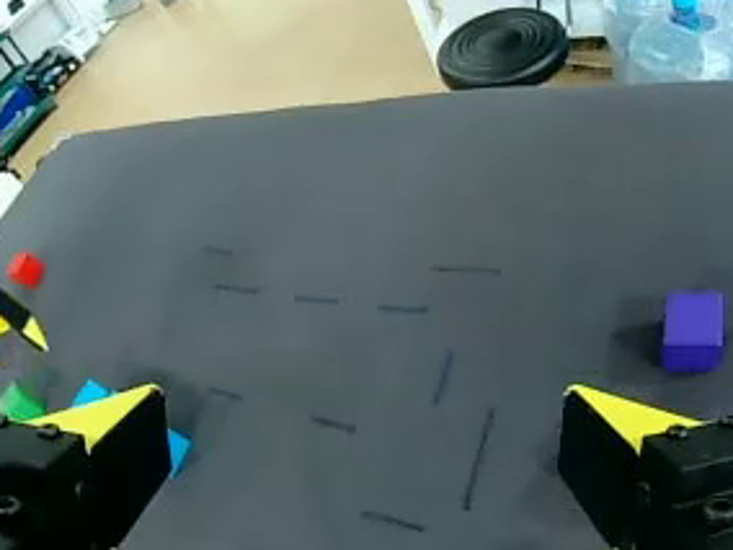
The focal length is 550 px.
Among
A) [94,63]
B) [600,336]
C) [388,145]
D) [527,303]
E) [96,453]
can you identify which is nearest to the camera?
[96,453]

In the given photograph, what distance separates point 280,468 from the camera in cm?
31.4

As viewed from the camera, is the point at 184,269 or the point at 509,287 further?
the point at 184,269

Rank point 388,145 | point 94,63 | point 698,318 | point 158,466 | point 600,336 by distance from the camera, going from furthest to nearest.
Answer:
point 94,63, point 388,145, point 600,336, point 698,318, point 158,466

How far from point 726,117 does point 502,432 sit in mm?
271

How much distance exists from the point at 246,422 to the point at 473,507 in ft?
0.522

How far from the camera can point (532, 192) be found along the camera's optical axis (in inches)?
14.01

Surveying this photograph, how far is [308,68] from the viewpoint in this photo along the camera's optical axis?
84.13 inches

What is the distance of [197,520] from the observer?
31.3cm

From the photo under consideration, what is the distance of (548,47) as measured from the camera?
1.056 metres

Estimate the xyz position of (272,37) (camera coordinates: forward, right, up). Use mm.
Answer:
(2480, -473, 1157)

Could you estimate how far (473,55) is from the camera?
1133 mm

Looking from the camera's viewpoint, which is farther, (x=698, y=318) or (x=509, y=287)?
(x=509, y=287)

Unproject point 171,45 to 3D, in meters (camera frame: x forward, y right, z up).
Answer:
(3.072, -1.247, 1.416)

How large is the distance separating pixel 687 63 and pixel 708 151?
73.3cm

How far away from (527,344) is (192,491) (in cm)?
23.0

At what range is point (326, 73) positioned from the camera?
6.751 ft

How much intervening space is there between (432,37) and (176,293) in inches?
56.48

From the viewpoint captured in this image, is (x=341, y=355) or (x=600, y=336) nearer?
(x=600, y=336)

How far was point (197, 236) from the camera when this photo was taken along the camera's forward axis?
18.99 inches

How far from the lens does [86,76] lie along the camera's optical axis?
3.559 metres

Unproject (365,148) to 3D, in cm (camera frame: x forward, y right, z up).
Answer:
(45.7, -0.1, 10.8)

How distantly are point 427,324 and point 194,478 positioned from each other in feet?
0.603
